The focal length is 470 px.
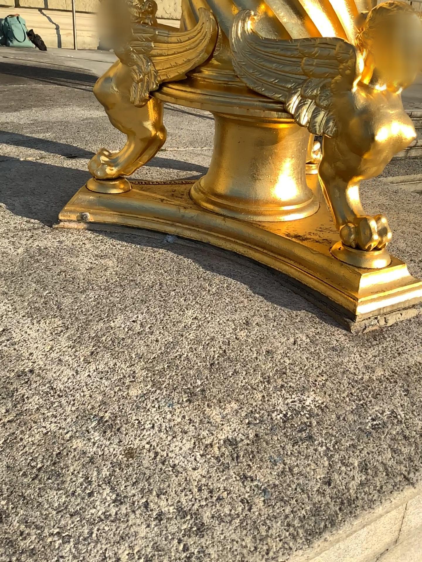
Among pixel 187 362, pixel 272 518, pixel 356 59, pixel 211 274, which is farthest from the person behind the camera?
pixel 211 274

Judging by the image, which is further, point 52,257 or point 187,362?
point 52,257

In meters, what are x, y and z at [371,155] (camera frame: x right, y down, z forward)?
(0.27, -0.20, 0.79)

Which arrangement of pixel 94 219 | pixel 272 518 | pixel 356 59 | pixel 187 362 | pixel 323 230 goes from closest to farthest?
pixel 272 518
pixel 187 362
pixel 356 59
pixel 323 230
pixel 94 219

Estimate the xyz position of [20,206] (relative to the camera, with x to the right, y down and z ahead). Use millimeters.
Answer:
(-491, -177, 1204)

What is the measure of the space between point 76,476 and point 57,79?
3148mm

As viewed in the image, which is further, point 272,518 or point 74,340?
point 74,340

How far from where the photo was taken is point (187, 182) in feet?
4.35

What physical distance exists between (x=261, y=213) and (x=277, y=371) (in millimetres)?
431

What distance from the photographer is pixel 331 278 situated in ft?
2.81

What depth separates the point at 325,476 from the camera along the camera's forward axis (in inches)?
21.2

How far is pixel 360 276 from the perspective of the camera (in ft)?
2.78

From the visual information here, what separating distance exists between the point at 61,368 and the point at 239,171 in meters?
0.59

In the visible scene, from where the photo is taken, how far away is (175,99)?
0.91 m

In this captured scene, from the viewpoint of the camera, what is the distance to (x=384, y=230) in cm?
86

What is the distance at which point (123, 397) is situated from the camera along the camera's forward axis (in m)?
0.62

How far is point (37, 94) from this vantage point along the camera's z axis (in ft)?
8.69

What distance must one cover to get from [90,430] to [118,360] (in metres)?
0.13

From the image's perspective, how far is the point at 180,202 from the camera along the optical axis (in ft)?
3.57

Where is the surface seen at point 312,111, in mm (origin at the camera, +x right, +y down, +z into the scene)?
(176, -282, 806)

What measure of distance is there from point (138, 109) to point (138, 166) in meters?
0.14

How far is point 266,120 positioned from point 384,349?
1.68 feet

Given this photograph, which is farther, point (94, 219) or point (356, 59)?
point (94, 219)
